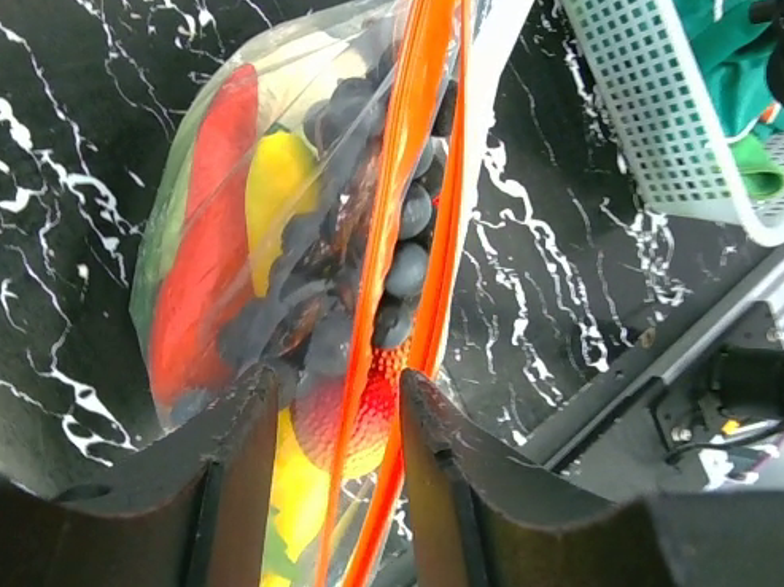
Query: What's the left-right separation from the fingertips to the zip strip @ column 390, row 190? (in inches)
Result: 0.5 inches right.
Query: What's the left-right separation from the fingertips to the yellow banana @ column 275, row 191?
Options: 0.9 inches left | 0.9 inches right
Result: 0.9 inches left
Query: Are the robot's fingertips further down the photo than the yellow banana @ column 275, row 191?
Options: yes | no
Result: yes
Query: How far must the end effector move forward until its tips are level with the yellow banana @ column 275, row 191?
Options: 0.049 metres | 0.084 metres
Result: 0.084 metres
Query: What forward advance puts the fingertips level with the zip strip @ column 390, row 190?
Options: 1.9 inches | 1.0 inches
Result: 1.9 inches
